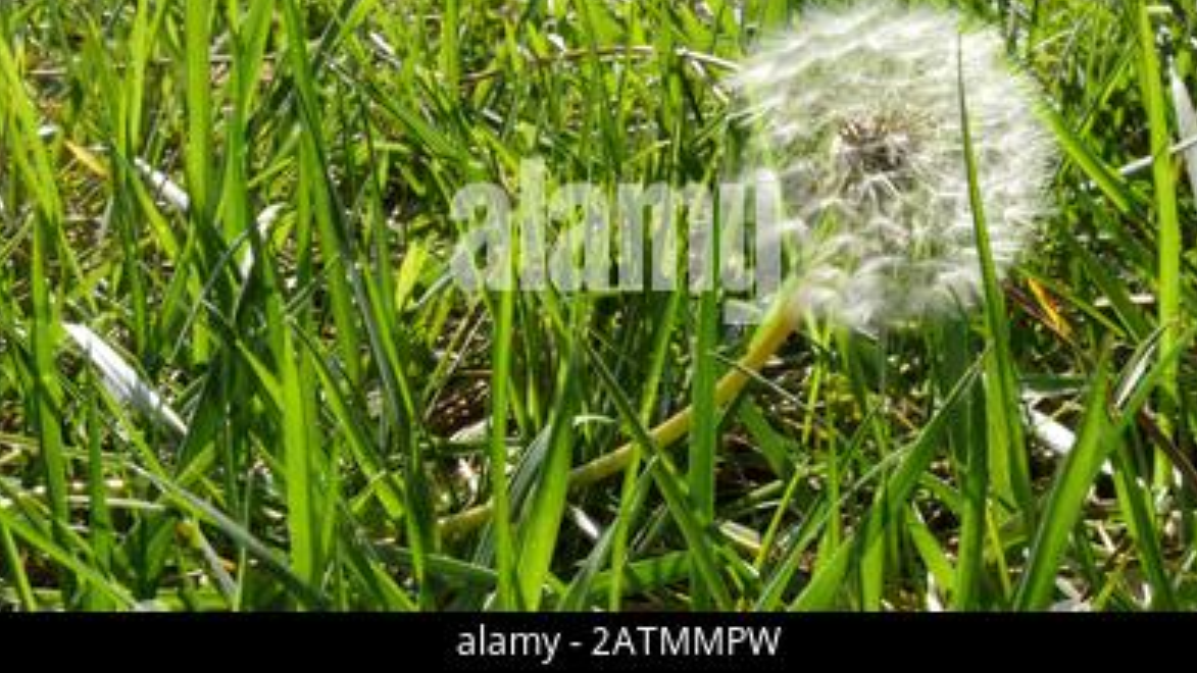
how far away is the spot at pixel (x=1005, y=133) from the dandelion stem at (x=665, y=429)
7.1 cm
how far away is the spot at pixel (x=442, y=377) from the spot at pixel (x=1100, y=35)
16.3 cm
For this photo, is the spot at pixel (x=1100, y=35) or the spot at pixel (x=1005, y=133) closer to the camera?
the spot at pixel (x=1005, y=133)
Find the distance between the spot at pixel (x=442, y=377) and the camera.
51.7 cm
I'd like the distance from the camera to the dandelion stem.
46.0 cm
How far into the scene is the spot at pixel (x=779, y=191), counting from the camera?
47.6 cm
